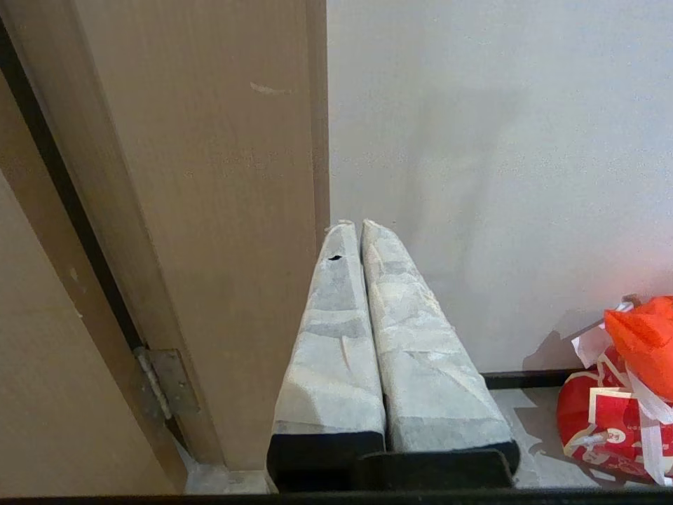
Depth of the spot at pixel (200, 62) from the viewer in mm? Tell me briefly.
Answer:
Depth: 366 mm.
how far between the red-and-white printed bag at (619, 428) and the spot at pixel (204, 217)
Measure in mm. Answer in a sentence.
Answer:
I'd say 685 mm.
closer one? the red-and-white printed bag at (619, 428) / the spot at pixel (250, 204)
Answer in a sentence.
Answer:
Pretty sure it's the spot at pixel (250, 204).
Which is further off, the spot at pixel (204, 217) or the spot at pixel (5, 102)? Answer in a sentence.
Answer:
The farther one is the spot at pixel (204, 217).
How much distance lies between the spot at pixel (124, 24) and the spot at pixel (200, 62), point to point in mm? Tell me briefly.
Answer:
Roughly 61 mm in a straight line.
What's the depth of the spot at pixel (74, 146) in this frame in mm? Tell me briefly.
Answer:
Depth: 413 mm.
